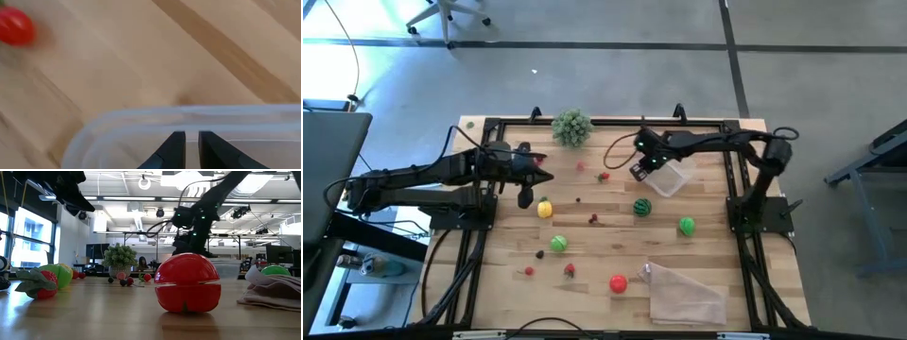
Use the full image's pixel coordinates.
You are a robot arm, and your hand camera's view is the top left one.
Q: For the TCP to reach the small tomato at (10, 25), what translation is needed in the TCP frame?
A: The fingertips need to go 11.8 cm to the left, 5.7 cm up and 4.4 cm forward.
